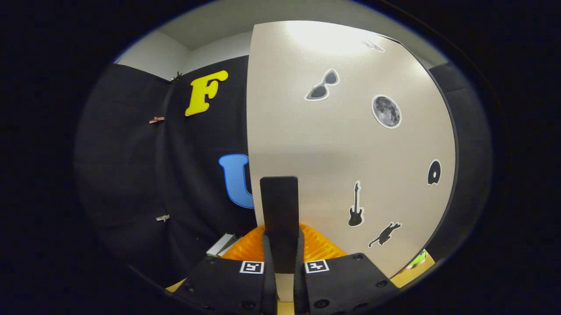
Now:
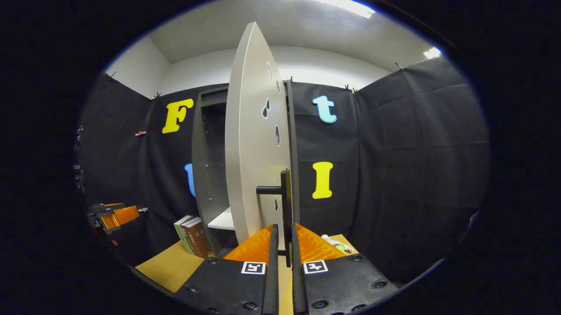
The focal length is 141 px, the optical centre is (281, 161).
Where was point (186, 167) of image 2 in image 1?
[223, 160]
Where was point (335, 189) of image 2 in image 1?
hidden
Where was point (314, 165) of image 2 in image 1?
hidden
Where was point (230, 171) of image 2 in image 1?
moved
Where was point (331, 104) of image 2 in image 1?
hidden
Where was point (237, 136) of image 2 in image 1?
moved
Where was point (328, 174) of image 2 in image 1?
hidden
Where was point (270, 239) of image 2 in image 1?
on the gripper
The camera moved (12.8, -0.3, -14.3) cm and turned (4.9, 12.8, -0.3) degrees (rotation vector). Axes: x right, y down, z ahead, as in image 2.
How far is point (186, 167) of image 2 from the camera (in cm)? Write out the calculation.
Same point in image 1: (223, 160)
Lens distortion: too large to triangulate
Estimated depth: about 68.6 cm
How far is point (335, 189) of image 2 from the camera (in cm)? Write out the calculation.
Same point in image 1: hidden, so can't triangulate
Estimated depth: about 99.2 cm
